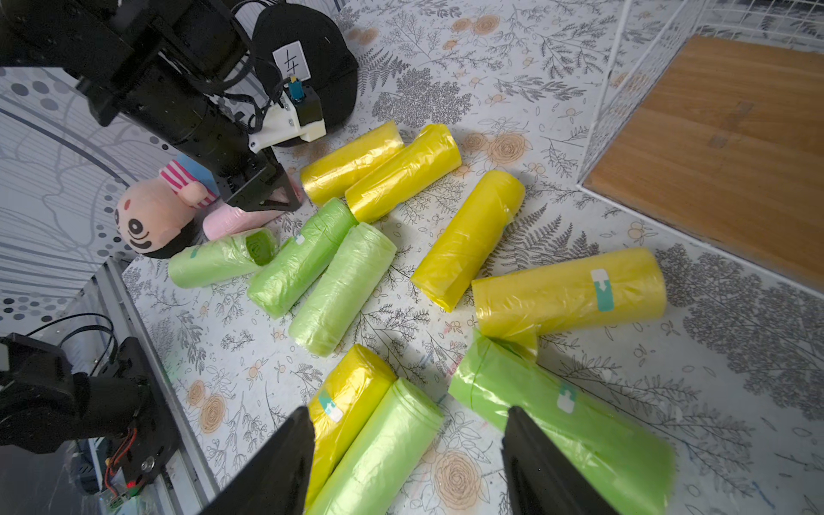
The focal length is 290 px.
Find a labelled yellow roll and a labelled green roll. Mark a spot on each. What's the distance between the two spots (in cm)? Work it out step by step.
Labelled yellow roll: at (444, 274), depth ≈ 25.7 cm
Labelled green roll: at (365, 256), depth ≈ 29.6 cm
Gap in the image plane ≈ 7.8 cm
Depth gap = 29.6 − 25.7 = 3.9 cm
Distance = √(gap in the image plane² + depth gap²) = √(7.8² + 3.9²) = 8.7 cm
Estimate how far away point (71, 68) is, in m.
0.20
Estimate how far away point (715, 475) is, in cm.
19.0
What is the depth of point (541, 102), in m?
0.34
